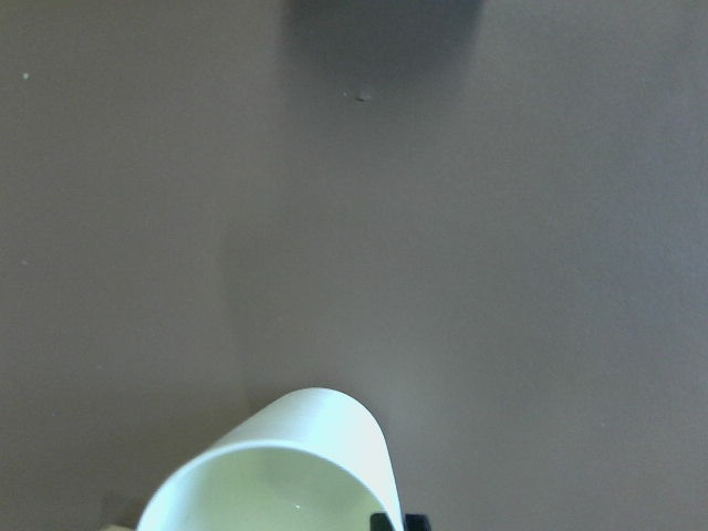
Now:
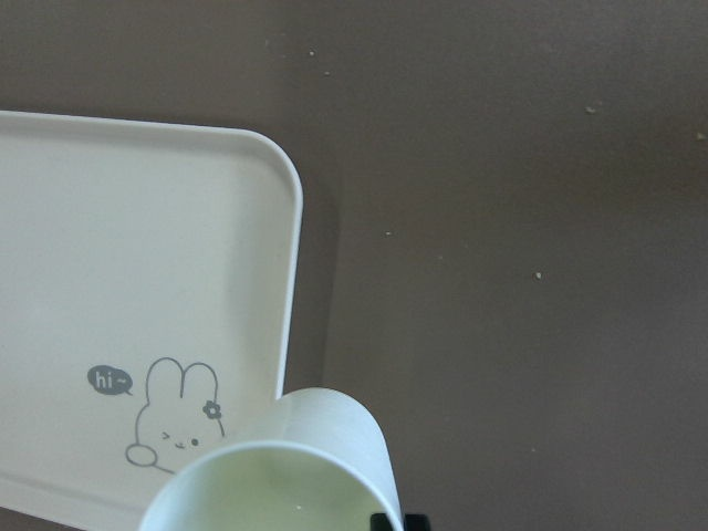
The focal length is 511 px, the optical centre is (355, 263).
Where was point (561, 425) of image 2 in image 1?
[50, 235]
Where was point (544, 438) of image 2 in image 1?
[36, 250]
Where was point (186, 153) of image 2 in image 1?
out of view
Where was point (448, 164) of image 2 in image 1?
out of view
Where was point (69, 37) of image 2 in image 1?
out of view
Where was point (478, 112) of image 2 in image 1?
out of view
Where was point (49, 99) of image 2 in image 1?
out of view
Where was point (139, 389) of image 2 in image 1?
out of view
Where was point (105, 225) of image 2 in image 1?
out of view
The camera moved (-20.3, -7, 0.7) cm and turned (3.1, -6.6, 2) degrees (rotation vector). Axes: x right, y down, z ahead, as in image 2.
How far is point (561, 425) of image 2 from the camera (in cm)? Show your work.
Match in image 1: (50, 235)
Lens distortion: small
With the camera's turn undone = (50, 235) rotated by (-3.1, 6.6, -2) degrees = (125, 273)
Parallax in x = 125 - 561 = -436 px
Pixels from centre = 125 - 355 = -230 px
Depth = (focal length × move right - pixels from centre × move ahead) / parallax = (511 × (-20.3) - (-230) × 0.7) / (-436) = (-10373.3 - (-161)) / (-436) = -10212.3 / (-436) = 23.4 cm
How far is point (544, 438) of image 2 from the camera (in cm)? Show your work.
Match in image 1: (36, 250)
Lens distortion: small
With the camera's turn undone = (36, 250) rotated by (-3.1, 6.6, -2) degrees = (113, 287)
Parallax in x = 113 - 544 = -431 px
Pixels from centre = 113 - 355 = -242 px
Depth = (focal length × move right - pixels from centre × move ahead) / parallax = (511 × (-20.3) - (-242) × 0.7) / (-431) = (-10373.3 - (-169.4)) / (-431) = -10203.9 / (-431) = 23.7 cm
